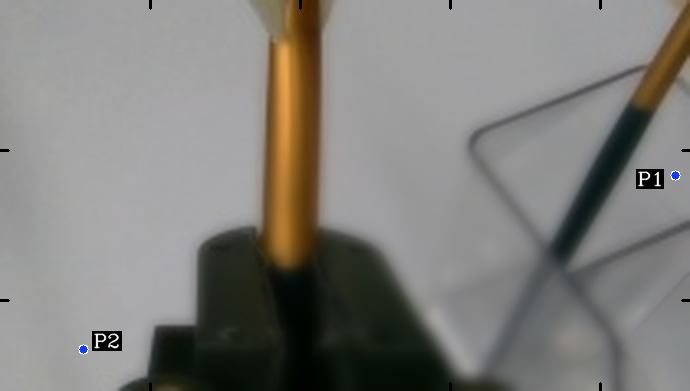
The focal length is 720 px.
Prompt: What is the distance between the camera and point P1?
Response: 22.1cm

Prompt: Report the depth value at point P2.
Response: 26.1cm

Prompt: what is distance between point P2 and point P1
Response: 20.6cm

